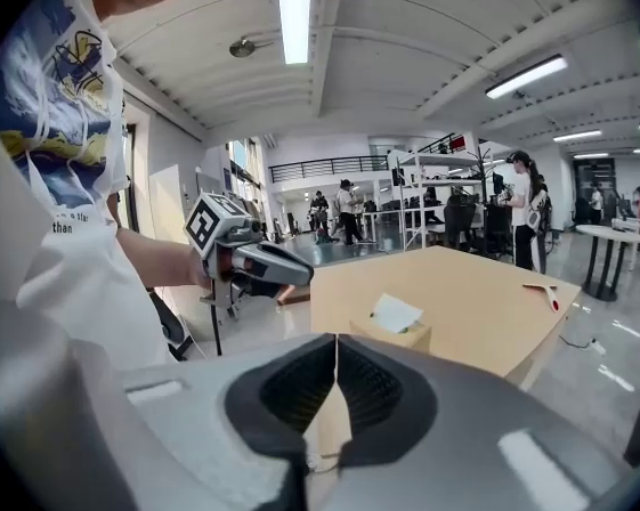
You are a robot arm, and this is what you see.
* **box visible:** Yes
